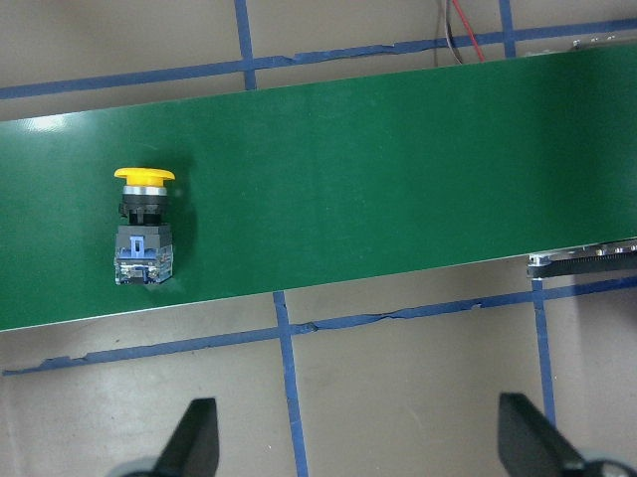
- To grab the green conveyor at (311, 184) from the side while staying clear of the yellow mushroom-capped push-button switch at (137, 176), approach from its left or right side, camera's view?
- Right
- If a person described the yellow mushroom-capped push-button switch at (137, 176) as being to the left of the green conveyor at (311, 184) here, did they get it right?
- Yes
